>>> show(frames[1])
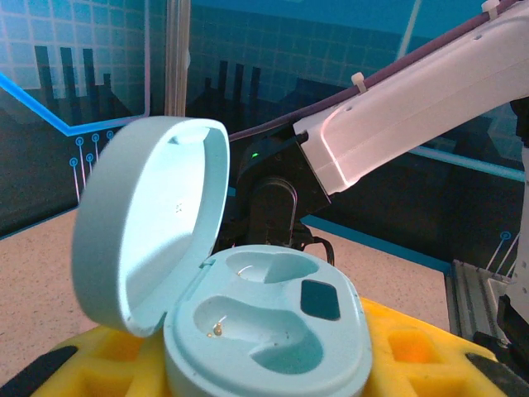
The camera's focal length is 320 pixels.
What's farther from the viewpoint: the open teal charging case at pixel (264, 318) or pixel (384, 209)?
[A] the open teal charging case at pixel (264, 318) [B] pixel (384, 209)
[B] pixel (384, 209)
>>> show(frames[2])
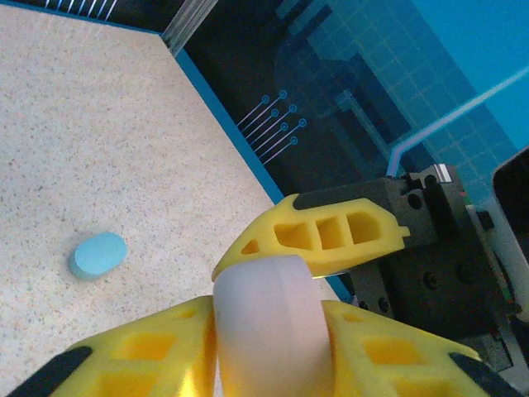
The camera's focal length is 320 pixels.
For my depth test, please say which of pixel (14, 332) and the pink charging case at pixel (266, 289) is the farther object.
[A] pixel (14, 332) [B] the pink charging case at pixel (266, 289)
[A] pixel (14, 332)
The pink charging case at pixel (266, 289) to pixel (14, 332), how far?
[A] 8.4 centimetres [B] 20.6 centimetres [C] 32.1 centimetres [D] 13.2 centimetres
[C] 32.1 centimetres
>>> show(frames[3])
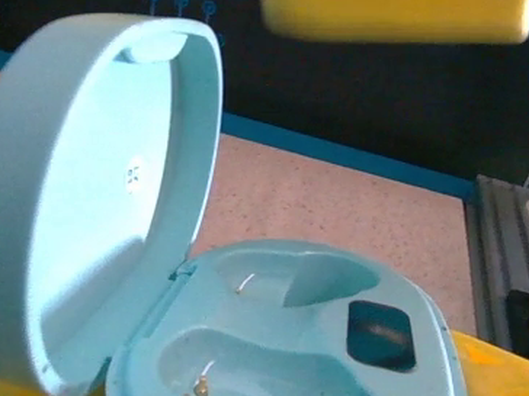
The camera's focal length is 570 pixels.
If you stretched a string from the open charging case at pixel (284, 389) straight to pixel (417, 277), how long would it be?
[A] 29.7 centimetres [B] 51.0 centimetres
[B] 51.0 centimetres
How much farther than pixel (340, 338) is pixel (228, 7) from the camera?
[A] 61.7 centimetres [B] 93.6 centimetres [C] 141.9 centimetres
[A] 61.7 centimetres
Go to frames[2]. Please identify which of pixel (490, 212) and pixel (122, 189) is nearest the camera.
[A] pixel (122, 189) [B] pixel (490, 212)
[B] pixel (490, 212)
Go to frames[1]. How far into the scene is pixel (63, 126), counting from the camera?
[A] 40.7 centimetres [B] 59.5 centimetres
[B] 59.5 centimetres
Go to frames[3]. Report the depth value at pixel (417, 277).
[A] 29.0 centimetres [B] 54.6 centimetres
[B] 54.6 centimetres
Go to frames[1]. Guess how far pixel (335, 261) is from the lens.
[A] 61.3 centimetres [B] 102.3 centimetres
[A] 61.3 centimetres
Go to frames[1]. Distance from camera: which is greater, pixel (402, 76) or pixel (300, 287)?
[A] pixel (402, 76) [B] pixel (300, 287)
[A] pixel (402, 76)
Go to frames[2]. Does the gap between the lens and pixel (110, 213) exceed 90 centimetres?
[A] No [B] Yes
[A] No
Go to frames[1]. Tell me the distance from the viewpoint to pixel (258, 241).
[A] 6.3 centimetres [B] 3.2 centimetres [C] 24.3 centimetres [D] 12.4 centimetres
[C] 24.3 centimetres
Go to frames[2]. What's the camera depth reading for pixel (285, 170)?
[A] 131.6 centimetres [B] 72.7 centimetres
[B] 72.7 centimetres
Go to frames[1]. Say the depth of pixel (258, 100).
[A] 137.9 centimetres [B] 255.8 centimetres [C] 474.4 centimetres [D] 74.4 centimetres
[D] 74.4 centimetres
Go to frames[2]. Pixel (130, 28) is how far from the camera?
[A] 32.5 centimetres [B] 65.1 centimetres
[B] 65.1 centimetres
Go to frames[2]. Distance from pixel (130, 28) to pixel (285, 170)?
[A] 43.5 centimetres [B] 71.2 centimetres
[A] 43.5 centimetres
